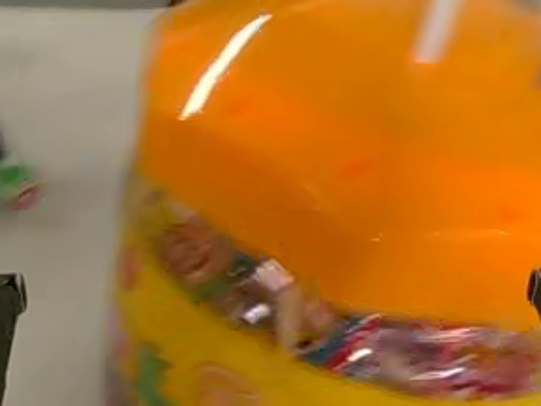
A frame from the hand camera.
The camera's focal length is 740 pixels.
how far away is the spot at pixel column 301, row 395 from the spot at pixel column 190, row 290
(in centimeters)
3.5cm
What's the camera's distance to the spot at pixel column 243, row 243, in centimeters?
15.8cm
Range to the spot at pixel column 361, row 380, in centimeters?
15.9cm
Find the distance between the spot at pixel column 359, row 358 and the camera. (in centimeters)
15.7cm
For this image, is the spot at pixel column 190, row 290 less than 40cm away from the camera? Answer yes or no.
yes
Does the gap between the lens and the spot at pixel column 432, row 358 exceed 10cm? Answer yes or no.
yes
